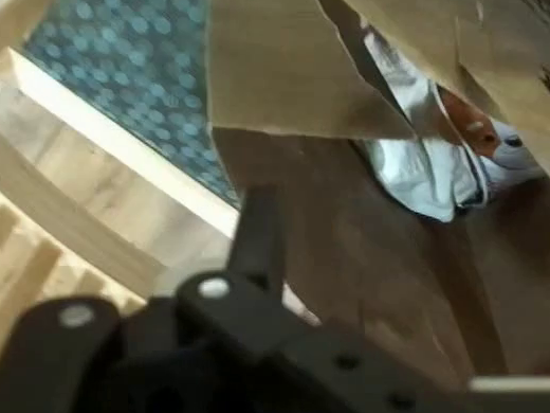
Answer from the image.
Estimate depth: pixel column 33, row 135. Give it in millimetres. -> 1262
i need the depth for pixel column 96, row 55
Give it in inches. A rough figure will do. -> 27
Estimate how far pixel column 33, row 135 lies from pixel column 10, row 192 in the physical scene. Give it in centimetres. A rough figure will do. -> 62
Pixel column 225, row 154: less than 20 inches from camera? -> yes
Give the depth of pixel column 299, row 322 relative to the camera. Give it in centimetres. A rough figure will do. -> 10
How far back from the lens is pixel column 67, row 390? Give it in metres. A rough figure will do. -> 0.10
